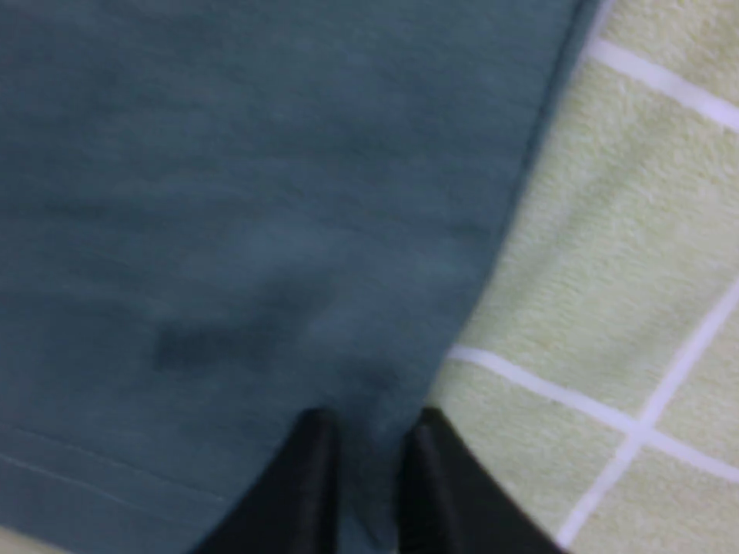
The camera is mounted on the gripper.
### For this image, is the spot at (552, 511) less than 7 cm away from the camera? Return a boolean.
false

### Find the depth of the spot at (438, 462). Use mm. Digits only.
94

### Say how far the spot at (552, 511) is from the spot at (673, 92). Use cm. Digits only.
7.3

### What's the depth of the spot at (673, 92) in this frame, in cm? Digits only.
10.1

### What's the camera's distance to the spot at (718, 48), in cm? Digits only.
9.8

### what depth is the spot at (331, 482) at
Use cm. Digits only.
9.6

